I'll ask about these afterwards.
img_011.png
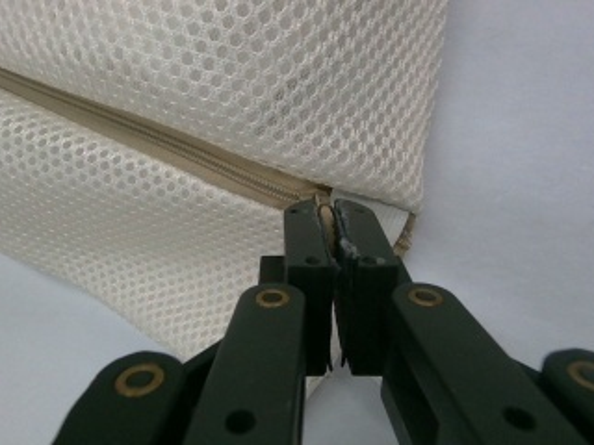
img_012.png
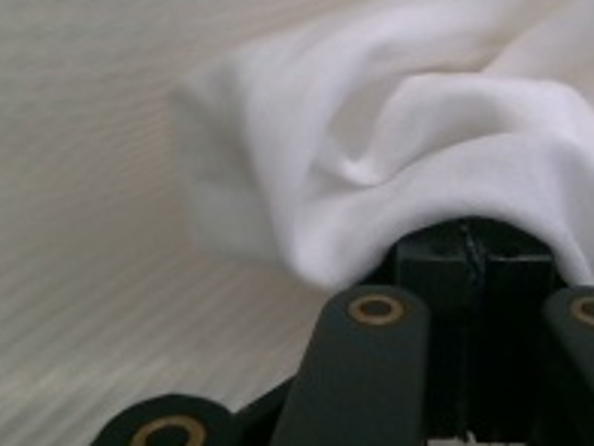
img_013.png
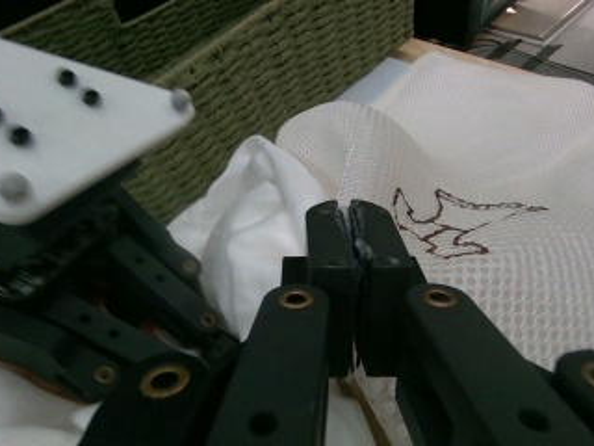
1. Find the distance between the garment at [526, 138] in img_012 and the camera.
Somewhere near 0.098 meters.
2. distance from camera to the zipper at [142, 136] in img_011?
I'd estimate 0.130 meters.
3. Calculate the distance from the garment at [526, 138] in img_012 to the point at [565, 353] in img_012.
~0.043 meters
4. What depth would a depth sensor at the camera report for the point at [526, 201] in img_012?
Around 0.093 meters.
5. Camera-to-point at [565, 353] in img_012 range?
Maybe 0.065 meters.
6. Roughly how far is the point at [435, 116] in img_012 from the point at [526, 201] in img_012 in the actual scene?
Somewhere around 0.024 meters.
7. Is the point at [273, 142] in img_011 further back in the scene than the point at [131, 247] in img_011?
No
